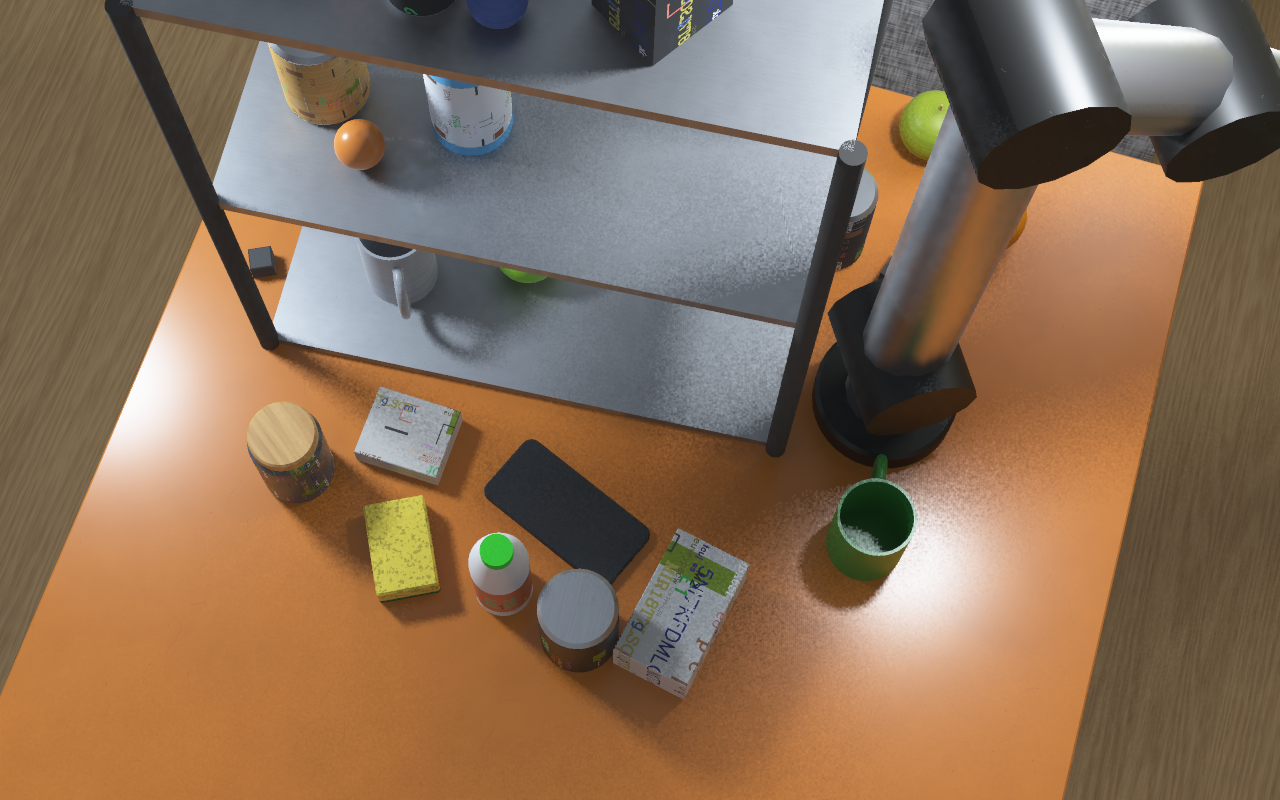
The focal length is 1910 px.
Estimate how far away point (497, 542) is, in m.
1.701
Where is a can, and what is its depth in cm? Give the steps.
Position in the image: (578, 620)
Edges: (538, 621), (618, 621)
Size in pixels = 618 - 538 = 80 px
Physical size ≈ 7.2 cm
Distance = focal length · physical size / size in pixels = 1910 · 7.2 / 80 = 171.9 cm
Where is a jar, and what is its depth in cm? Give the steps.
Position in the image: (290, 452)
Edges: (257, 468), (323, 435)
Size in pixels = √((323 - 257)² + (468 - 435)²) = 74 px
Physical size ≈ 6.8 cm
Distance = focal length · physical size / size in pixels = 1910 · 6.8 / 74 = 175.5 cm
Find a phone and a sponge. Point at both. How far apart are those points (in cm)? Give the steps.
Phone: at (566, 511), depth ≈ 184.5 cm
Sponge: at (401, 549), depth ≈ 180.6 cm
Offset across the image ≈ 15.9 cm
Depth offset = 184.5 - 180.6 = 3.9 cm
Straight-line distance = √(offset across the image² + depth offset²) = √(15.9² + 3.9²) = 16.4 cm
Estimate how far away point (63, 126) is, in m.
3.014
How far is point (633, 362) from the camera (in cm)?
189.5
